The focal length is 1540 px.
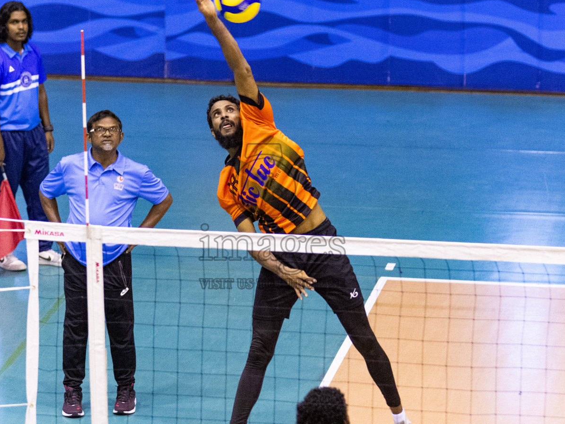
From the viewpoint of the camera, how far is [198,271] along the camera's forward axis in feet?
51.5

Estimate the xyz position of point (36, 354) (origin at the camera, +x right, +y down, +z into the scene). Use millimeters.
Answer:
(-1293, 750, 8099)

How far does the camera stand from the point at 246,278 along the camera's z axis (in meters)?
14.9

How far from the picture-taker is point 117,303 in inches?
410

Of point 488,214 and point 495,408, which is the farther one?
point 488,214

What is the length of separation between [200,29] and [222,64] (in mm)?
866

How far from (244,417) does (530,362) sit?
3.72 metres

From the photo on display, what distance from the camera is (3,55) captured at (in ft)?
47.8

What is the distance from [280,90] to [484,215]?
12951 mm

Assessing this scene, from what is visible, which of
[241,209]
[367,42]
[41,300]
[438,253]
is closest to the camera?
[438,253]

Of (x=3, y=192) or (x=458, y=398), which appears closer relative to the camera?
(x=458, y=398)

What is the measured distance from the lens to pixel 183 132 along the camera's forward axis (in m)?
25.2

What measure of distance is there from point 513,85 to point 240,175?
22.7m

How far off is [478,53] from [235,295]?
17.5 metres

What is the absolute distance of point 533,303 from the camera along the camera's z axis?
14.4m

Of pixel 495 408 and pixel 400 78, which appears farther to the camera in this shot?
pixel 400 78

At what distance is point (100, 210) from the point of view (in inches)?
407

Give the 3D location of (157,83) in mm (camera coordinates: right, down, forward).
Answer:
(-2605, -2679, 32179)

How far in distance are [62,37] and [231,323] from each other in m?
19.6

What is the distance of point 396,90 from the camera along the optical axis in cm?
3162

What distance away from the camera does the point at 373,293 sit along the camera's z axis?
1436cm

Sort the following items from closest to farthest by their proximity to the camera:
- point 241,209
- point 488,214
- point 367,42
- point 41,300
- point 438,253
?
point 438,253, point 241,209, point 41,300, point 488,214, point 367,42

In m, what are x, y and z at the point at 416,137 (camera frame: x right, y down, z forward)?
(2.18, -1.22, 25.28)
